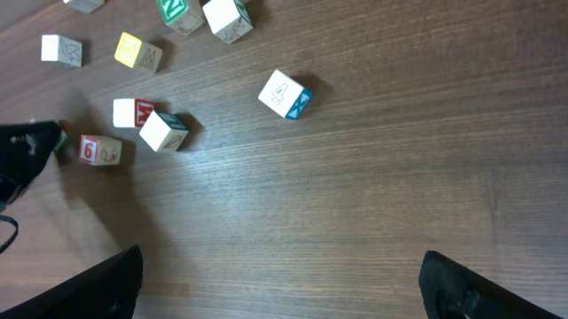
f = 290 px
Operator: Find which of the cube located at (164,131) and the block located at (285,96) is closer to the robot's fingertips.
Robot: The block
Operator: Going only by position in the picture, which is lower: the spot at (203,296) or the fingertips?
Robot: The spot at (203,296)
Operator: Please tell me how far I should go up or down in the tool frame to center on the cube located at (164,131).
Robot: 0.022 m down
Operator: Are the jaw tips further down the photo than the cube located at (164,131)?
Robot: Yes
